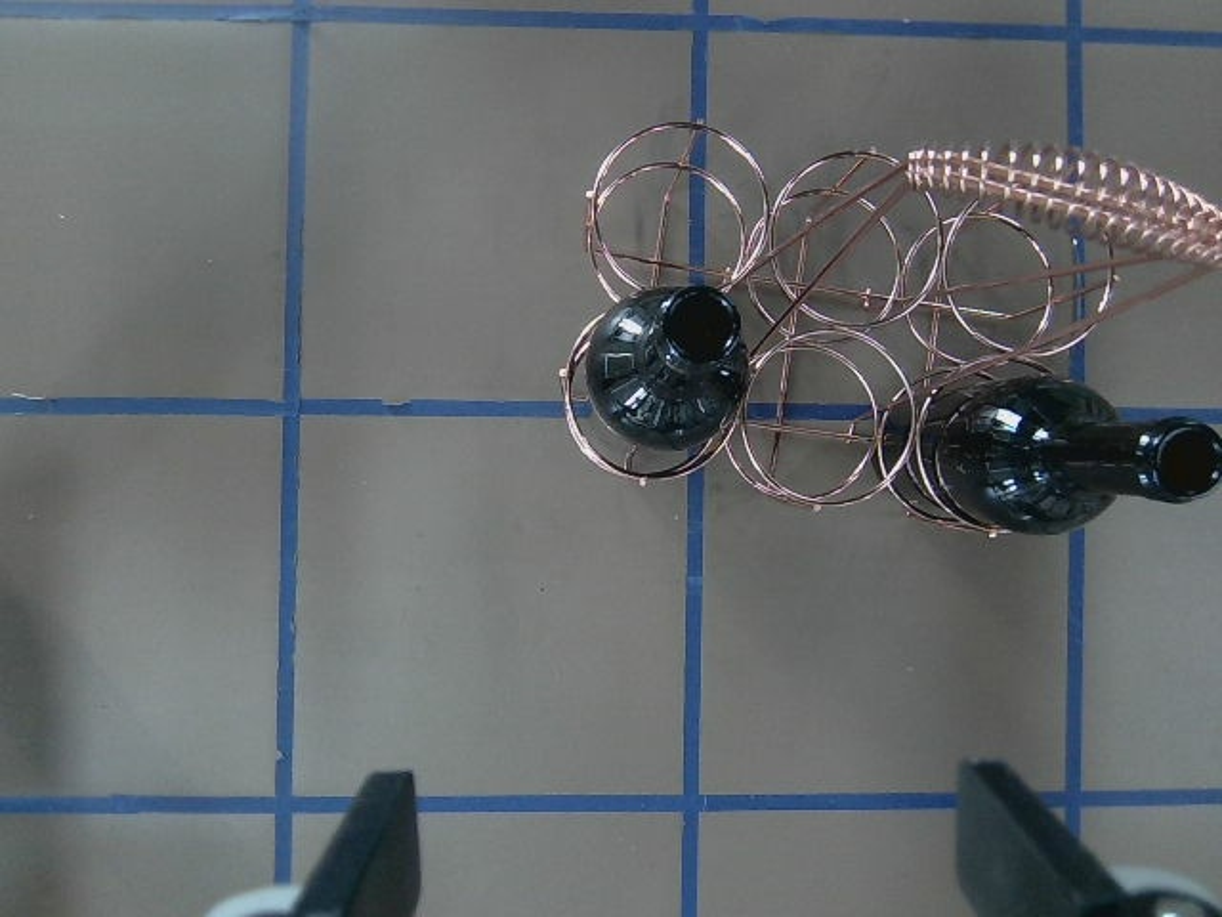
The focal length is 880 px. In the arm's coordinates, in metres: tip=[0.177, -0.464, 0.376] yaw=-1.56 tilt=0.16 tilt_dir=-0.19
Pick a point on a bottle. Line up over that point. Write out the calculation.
Bottle: pixel (669, 352)
Spot straight below the gripper: (619, 592)
Error right in the image ≈ 0.010 m
Error up in the image ≈ 0.101 m
Image right, in the arm's axes = (cos(yaw), sin(yaw)) = (cos(-1.56), sin(-1.56)) = (0.011, -1.000)
Image up, in the arm's axes = (-sin(yaw), cos(yaw)) = (1.000, 0.011)
Move = error right × image right + error up × image up = 0.010 × (0.011, -1.000) + 0.101 × (1.000, 0.011) = (0.101, -0.009) m
New position = tip + move = (0.177, -0.464) + (0.101, -0.009) = (0.278, -0.473) m
Length of the move = √(0.101² + (-0.009)²) = 0.101 m
Already lined up (within 0.02 m)? 0.101 ≥ 0.02, so no
